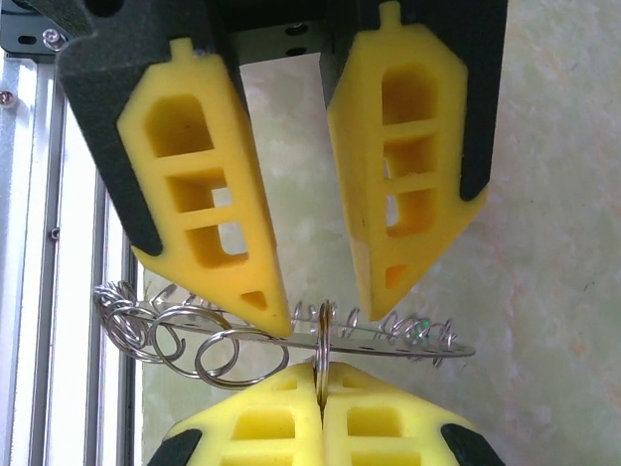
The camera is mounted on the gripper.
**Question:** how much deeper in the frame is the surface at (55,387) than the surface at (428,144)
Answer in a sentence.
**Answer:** Behind the surface at (428,144), at a greater camera distance, sits the surface at (55,387), by 15.9 centimetres.

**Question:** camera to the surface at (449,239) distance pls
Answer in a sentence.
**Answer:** The range from the camera to the surface at (449,239) is 8.2 centimetres.

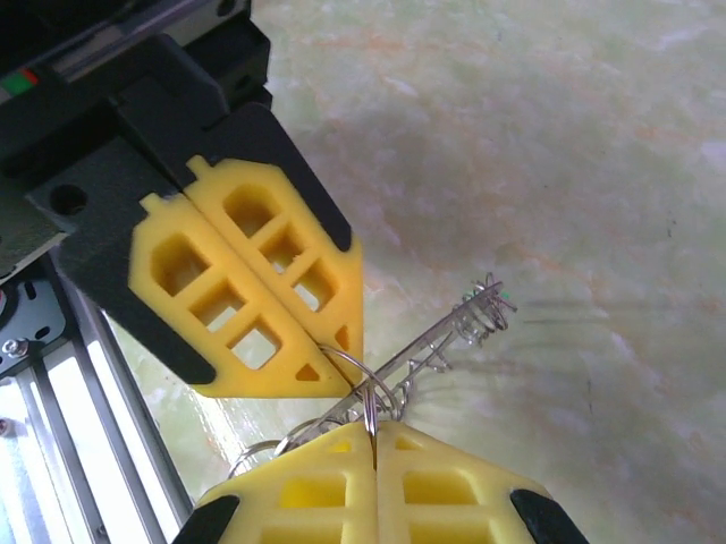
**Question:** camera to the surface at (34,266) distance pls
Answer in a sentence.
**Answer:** The range from the camera to the surface at (34,266) is 31.0 centimetres.

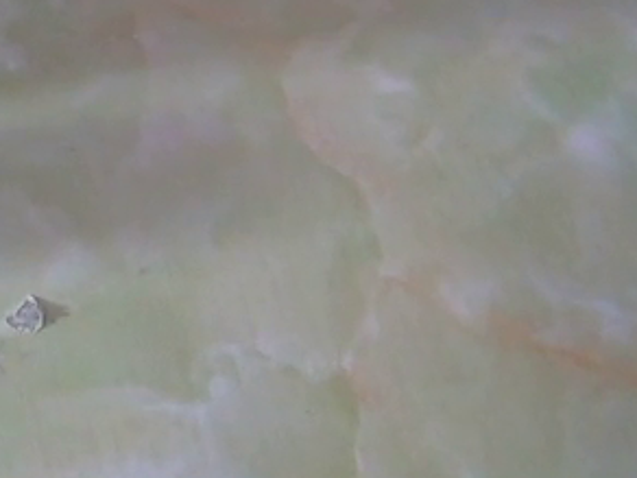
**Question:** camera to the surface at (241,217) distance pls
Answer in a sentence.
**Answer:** The range from the camera to the surface at (241,217) is 14.0 centimetres.

